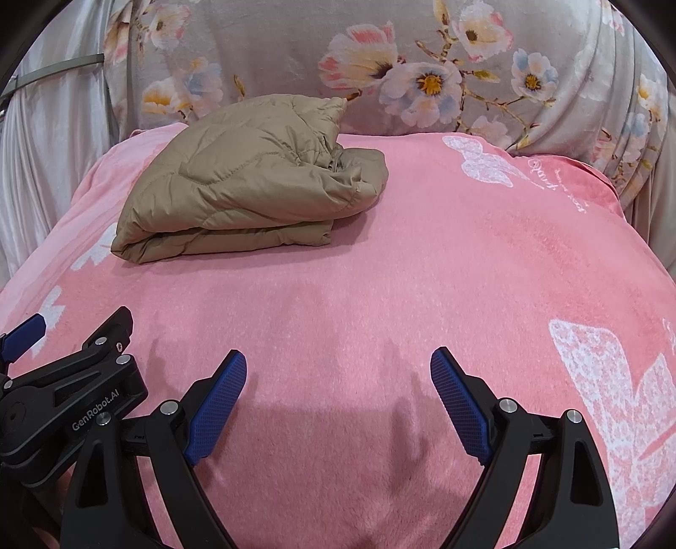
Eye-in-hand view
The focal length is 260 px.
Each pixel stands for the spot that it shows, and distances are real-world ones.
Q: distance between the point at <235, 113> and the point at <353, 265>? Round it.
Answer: approximately 29 cm
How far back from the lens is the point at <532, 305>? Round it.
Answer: approximately 21 cm
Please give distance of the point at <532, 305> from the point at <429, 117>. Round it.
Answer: approximately 61 cm
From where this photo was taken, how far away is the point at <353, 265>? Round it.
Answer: approximately 26 cm
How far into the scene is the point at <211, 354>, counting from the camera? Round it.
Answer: approximately 19 cm
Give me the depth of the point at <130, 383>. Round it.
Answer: approximately 9 cm
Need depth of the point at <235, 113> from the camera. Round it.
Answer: approximately 30 cm
